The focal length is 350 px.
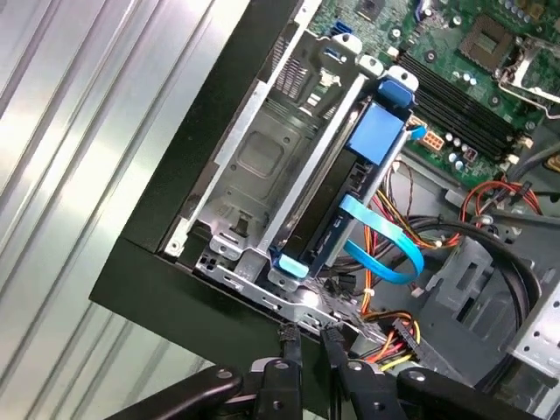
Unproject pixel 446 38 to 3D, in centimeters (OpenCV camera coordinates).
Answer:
(15.7, -16.6, 32.3)

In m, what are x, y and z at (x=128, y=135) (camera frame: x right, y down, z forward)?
(-0.146, -0.076, 0.330)

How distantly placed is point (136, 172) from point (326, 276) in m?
0.205

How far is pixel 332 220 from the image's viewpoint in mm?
192

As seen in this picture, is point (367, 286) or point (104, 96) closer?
point (367, 286)

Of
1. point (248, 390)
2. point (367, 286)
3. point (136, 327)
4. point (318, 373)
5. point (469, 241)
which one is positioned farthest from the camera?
point (136, 327)

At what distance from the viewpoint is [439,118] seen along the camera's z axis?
0.324m

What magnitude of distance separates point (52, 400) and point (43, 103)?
0.296 meters

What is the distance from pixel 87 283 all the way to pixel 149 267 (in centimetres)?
22.1

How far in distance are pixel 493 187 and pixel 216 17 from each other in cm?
30.6

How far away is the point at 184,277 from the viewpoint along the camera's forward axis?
0.170 m

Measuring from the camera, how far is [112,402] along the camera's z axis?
355 mm

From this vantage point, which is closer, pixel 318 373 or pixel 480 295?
pixel 318 373

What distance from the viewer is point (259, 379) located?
0.109 m

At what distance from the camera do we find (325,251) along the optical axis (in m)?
0.196

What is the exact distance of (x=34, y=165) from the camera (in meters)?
0.327

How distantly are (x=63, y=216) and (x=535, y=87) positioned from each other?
0.465 metres

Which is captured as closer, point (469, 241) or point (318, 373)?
point (318, 373)

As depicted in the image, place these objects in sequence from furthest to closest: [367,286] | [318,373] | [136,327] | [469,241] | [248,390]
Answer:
[136,327] > [469,241] > [367,286] > [318,373] > [248,390]

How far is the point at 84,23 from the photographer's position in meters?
0.319

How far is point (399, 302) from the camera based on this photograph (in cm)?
36.4

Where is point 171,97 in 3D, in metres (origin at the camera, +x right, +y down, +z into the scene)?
(-0.104, -0.112, 0.329)

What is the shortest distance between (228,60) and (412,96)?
0.318ft
